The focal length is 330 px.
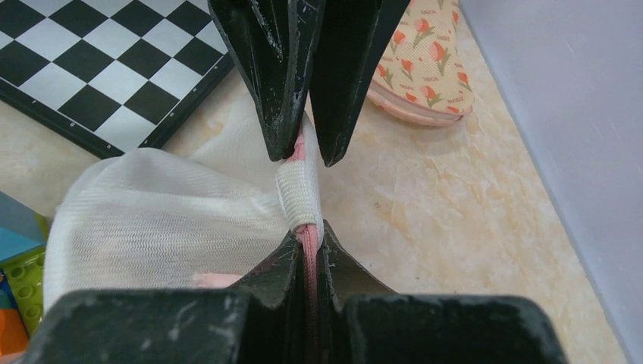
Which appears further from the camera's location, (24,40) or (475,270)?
(475,270)

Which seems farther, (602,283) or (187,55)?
(602,283)

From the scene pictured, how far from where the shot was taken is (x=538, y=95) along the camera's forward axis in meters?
0.48

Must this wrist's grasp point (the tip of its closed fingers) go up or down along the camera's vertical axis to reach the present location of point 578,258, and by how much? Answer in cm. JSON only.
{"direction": "down", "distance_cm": 7.9}

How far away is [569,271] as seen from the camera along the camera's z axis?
1.349ft

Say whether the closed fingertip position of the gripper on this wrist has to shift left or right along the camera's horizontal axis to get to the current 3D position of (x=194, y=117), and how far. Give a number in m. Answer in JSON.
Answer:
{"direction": "left", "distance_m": 0.126}

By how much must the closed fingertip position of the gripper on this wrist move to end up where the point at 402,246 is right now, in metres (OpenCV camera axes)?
(0.091, 0.047, 0.204)

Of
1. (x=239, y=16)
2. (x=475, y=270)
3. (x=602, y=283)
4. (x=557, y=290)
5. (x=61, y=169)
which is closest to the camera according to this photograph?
(x=239, y=16)

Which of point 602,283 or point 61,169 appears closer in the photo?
point 61,169

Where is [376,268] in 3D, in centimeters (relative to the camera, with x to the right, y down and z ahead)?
(5.6, 8.6, 33.5)

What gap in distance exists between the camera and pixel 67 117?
27.7cm

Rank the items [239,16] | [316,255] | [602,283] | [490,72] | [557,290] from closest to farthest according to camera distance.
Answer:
[316,255], [239,16], [557,290], [602,283], [490,72]

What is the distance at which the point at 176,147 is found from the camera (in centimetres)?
31.6

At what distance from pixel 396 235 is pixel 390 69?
20.4 cm

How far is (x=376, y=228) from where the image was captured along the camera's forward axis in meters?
0.35

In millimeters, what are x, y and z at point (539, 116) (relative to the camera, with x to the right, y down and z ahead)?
(321, -100, 479)

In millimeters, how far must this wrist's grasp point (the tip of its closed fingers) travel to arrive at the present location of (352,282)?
68

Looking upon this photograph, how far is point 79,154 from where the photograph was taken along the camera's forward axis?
0.948ft

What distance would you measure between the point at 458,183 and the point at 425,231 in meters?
0.09

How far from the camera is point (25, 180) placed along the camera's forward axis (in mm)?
270

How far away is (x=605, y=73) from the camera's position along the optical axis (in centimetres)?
39.7

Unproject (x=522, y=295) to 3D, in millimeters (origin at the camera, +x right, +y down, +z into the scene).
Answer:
(234, 129, 377)

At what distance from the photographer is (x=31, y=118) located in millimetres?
288

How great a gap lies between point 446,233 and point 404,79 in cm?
19.3

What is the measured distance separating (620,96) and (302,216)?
465 mm

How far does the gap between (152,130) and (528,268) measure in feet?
1.45

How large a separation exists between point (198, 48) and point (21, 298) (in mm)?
260
